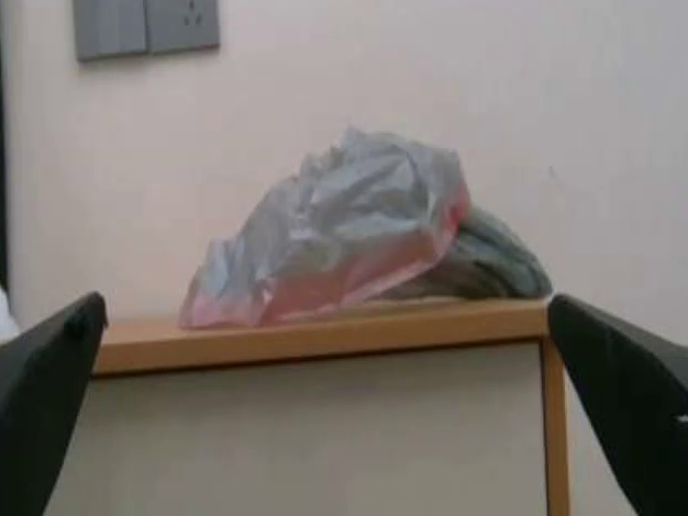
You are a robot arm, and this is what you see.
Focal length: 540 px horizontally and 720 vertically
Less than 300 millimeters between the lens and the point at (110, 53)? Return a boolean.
False

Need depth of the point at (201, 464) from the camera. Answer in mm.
304 millimeters

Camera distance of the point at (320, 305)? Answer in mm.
338 millimeters

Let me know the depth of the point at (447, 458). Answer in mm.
326 millimeters

